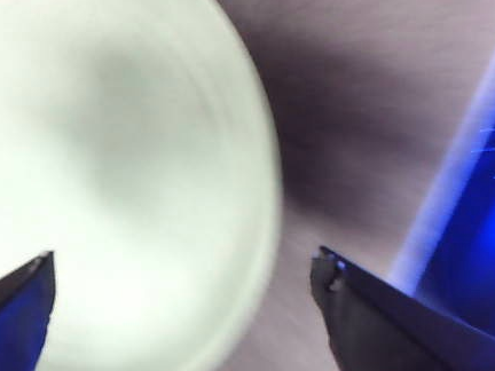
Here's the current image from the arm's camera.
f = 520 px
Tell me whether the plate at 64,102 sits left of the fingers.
yes
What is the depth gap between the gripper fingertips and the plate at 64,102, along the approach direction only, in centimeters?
about 9.2 centimeters
